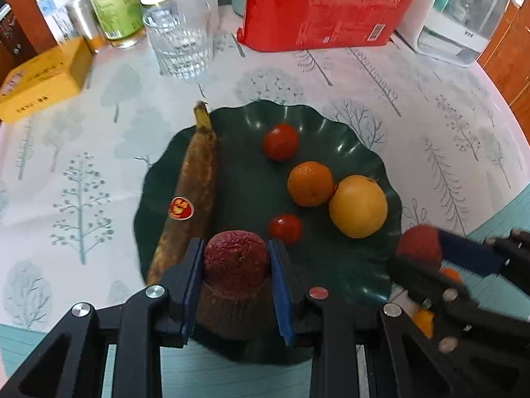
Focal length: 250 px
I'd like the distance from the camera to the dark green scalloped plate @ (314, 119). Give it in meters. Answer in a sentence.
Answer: The depth of the dark green scalloped plate @ (314, 119) is 0.240m.
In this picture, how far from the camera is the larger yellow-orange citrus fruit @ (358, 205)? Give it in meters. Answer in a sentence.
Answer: The camera is separated from the larger yellow-orange citrus fruit @ (358, 205) by 0.175m.
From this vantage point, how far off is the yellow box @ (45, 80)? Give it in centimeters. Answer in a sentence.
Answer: The depth of the yellow box @ (45, 80) is 25.7cm.
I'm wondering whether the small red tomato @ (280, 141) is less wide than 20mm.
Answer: no
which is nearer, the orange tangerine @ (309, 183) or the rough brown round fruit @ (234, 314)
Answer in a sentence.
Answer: Comparing the orange tangerine @ (309, 183) with the rough brown round fruit @ (234, 314), the nearer to the camera is the rough brown round fruit.
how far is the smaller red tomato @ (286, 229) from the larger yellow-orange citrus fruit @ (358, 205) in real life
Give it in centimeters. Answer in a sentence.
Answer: The actual distance between the larger yellow-orange citrus fruit @ (358, 205) and the smaller red tomato @ (286, 229) is close to 6.1cm.
